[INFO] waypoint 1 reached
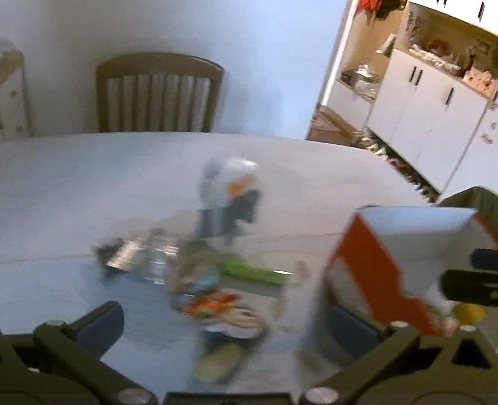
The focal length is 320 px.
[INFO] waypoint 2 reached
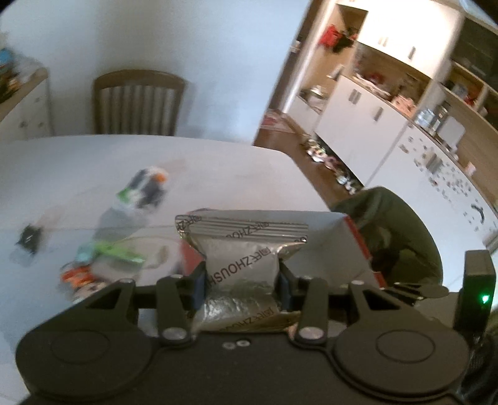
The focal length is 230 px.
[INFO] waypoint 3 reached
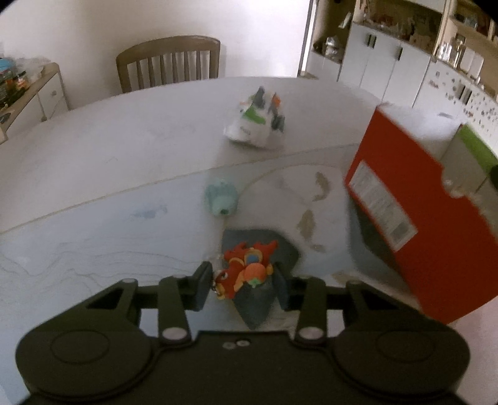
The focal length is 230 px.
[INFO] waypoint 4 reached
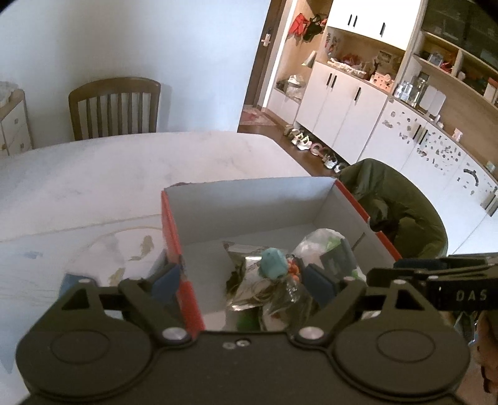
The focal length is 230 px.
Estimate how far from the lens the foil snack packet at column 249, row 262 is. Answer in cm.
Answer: The z-distance from the camera to the foil snack packet at column 249, row 262 is 26.2 cm.
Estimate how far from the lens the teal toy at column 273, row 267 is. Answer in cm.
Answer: Seen from the camera, the teal toy at column 273, row 267 lies at a depth of 25.3 cm.
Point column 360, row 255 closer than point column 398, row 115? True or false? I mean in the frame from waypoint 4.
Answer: True.
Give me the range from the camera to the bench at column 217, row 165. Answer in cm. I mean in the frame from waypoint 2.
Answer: The bench at column 217, row 165 has a depth from the camera of 53.0 cm.
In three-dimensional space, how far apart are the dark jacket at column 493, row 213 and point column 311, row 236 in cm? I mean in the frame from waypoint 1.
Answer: Going straight from the dark jacket at column 493, row 213 to point column 311, row 236 covers 70.1 cm.
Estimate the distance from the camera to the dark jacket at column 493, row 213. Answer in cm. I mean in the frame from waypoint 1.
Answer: The photo places the dark jacket at column 493, row 213 at a depth of 74.5 cm.
